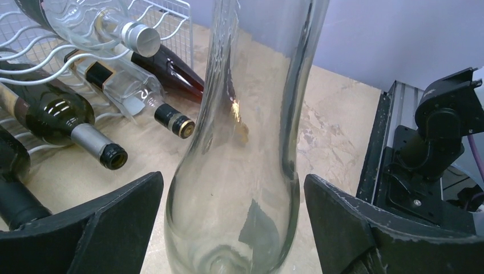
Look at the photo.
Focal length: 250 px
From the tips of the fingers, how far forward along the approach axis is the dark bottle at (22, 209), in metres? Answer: 0.015 metres
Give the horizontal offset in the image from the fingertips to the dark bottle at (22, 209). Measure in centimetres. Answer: 18.9 centimetres to the left
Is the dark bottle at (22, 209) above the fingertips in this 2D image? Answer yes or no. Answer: no
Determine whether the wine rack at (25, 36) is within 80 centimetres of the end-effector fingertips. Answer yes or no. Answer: yes
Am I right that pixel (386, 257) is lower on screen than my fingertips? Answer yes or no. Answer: yes
